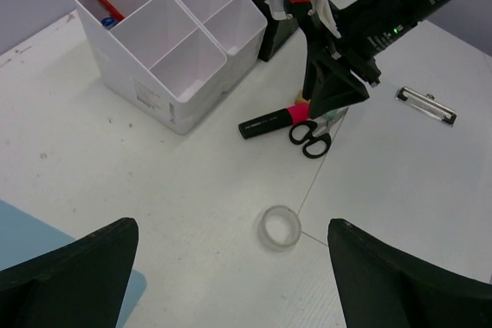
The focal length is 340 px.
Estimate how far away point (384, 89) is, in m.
0.537
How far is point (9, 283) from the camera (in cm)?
7.8
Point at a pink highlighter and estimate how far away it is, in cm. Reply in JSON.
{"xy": [286, 117], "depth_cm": 46.4}
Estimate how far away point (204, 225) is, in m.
0.399
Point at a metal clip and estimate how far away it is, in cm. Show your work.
Position in the image: (426, 104)
Edge pixels: (399, 90), (456, 118)
Apparent span = sqrt((456 - 399)**2 + (118 - 90)**2) = 64 px
Physical span ~ 9.7 cm
Depth = focal length * physical span / apparent span = 340 * 9.7 / 64 = 51.5 cm
